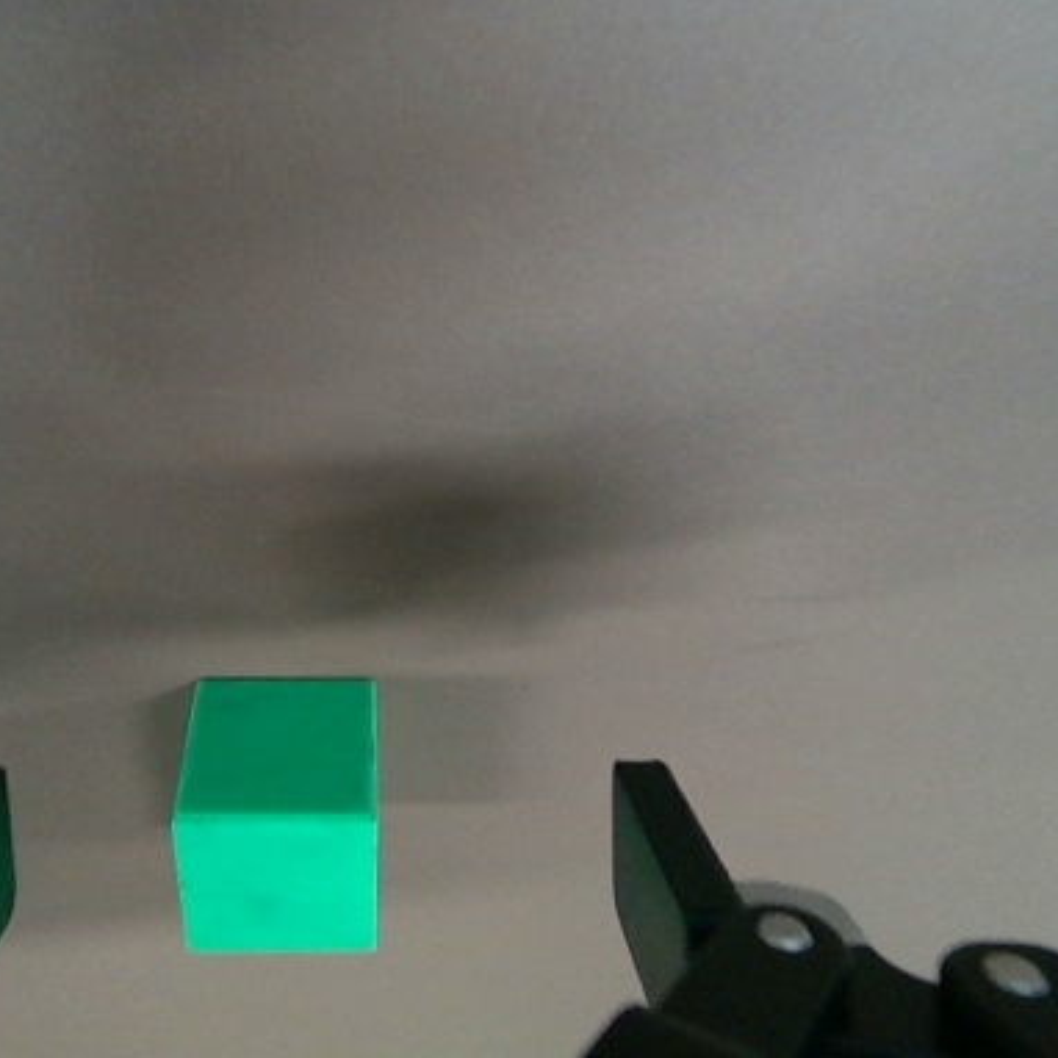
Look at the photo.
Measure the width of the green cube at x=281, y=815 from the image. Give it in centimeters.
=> 3.5 cm
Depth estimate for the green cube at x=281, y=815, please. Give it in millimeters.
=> 183 mm
